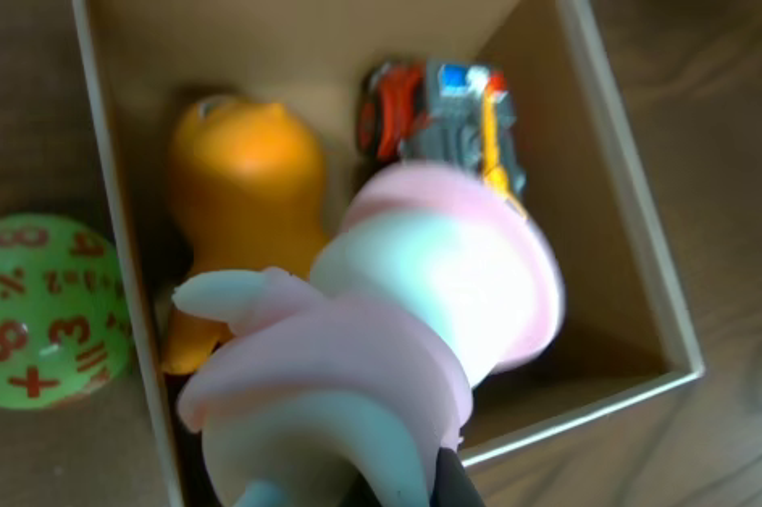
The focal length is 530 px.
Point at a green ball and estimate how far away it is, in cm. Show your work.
Position in the image: (21, 330)
Opposite edges: (1, 219), (35, 407)
Apparent size = √((35 - 1)² + (407 - 219)²) = 191 px
Real size ≈ 6.2 cm
Distance from the camera = focal length · real size / apparent size = 530 · 6.2 / 191 = 17.2 cm
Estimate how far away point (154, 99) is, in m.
0.249
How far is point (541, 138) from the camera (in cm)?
25.5
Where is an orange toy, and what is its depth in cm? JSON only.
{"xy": [247, 160], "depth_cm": 19.1}
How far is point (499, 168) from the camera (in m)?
0.220
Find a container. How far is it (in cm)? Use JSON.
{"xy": [288, 50], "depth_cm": 24.4}
